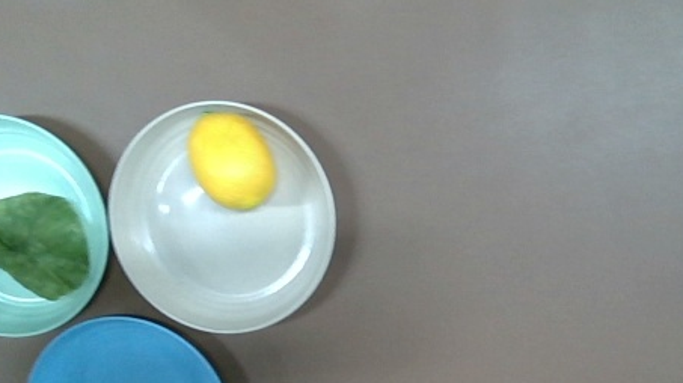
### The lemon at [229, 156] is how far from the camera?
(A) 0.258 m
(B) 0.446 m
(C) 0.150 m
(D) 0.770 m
(B)

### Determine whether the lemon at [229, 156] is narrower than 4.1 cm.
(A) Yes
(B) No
(B)

